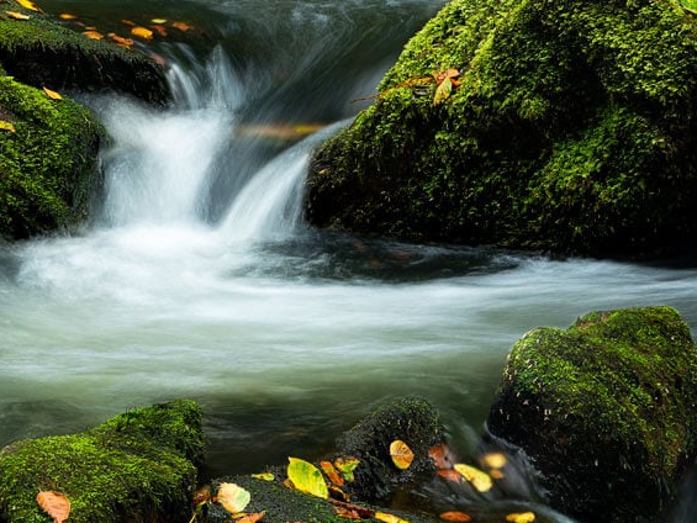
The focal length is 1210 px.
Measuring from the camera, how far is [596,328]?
4795 mm

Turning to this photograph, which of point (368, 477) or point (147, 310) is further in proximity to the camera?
point (147, 310)

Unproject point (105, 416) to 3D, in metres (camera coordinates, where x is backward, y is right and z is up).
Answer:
(-4.81, -0.98, -0.62)

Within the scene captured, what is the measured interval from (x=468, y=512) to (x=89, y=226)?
3.56 meters

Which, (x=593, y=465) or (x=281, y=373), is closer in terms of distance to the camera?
(x=593, y=465)

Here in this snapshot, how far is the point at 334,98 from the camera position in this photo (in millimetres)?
8461

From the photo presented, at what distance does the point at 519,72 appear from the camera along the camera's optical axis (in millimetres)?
6602

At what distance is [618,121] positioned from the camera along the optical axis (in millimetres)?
6328

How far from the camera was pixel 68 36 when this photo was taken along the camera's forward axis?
765 cm

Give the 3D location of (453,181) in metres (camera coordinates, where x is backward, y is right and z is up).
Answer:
(-6.82, 0.57, 0.44)

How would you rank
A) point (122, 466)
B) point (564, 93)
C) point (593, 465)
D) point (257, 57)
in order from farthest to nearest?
point (257, 57)
point (564, 93)
point (593, 465)
point (122, 466)

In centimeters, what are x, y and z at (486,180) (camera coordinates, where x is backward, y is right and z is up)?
(-678, 75, 44)

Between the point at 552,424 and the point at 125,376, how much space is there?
1.90 m

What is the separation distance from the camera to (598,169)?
6436 millimetres

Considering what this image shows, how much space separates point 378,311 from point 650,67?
1797mm

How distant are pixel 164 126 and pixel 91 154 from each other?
802mm

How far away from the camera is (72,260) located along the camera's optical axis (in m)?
6.65

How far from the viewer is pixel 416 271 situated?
671 cm

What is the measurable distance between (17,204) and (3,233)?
0.19 meters

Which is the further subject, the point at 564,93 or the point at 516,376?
the point at 564,93

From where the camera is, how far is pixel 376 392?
17.0 ft

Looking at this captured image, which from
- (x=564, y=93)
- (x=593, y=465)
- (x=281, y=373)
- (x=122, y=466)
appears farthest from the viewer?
(x=564, y=93)

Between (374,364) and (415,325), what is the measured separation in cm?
58
